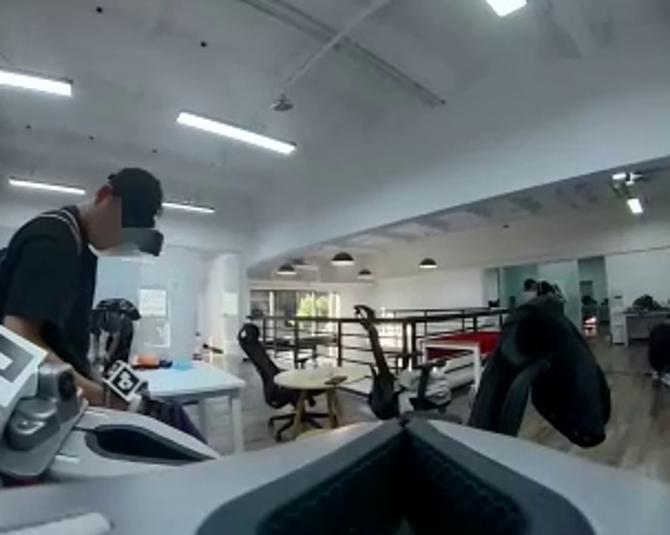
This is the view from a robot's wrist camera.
What's the camera's distance to the surface at x=184, y=147?
Answer:
4.82 meters.
What's the camera's distance to the surface at x=633, y=23?
Answer:
1.60 meters.
What's the camera's distance to the surface at x=587, y=147?
Answer:
2.06 meters.
What's the camera's distance to the surface at x=478, y=105?
Answer:
2.88 meters.
What's the camera's distance to the surface at x=485, y=36?
Answer:
2.31 meters.
What's the camera's distance to the surface at x=589, y=438?
Answer:
0.62 meters.
